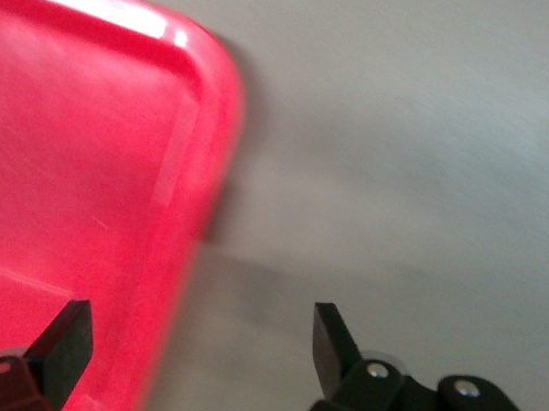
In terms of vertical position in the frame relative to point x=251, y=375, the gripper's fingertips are further up.
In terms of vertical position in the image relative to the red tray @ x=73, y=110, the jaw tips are further down.
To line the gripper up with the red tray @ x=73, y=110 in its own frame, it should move 6.8 centimetres to the left and 8.8 centimetres up.
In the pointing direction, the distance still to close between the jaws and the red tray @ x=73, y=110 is 5.8 centimetres.
